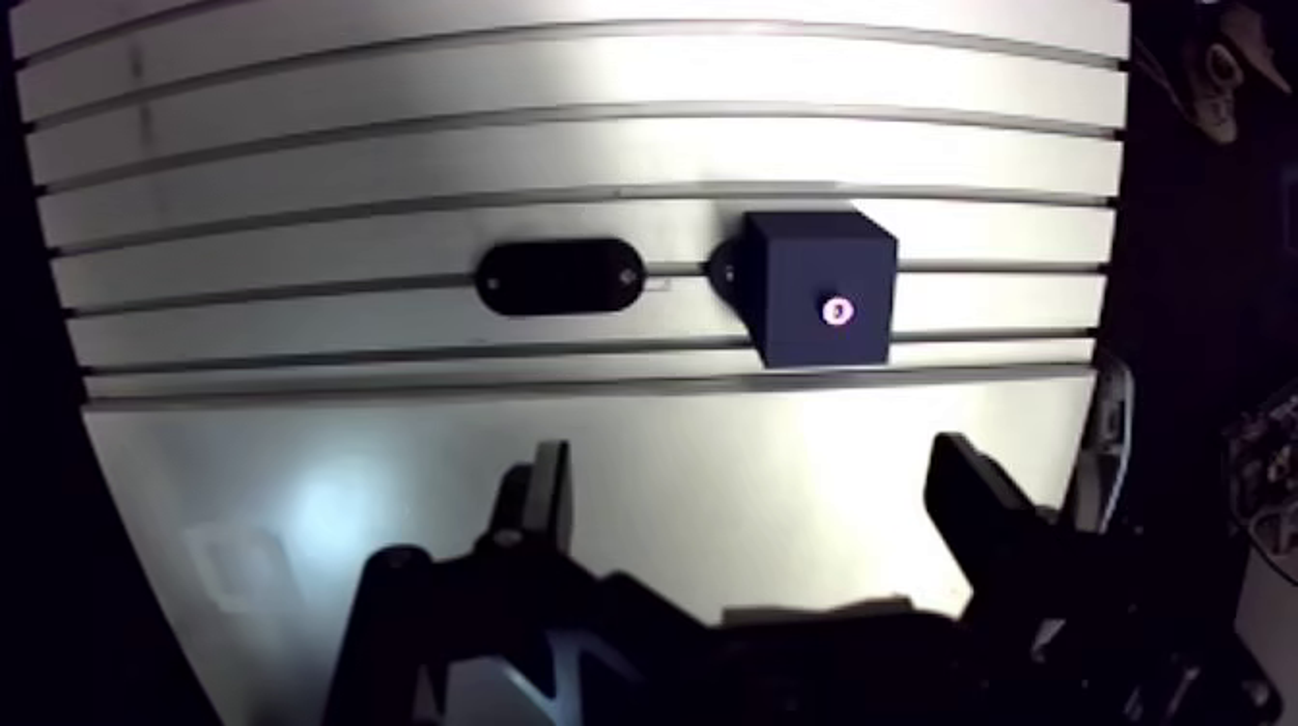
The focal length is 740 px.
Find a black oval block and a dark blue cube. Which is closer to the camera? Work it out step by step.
Black oval block: pixel (559, 277), depth ≈ 44.1 cm
Dark blue cube: pixel (821, 290), depth ≈ 39.1 cm
Depths: 39.1 < 44.1
Closer: dark blue cube
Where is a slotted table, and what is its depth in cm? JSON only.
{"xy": [387, 172], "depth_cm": 42.9}
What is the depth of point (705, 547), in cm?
53.9
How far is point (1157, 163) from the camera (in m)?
1.279
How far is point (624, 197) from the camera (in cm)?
44.2
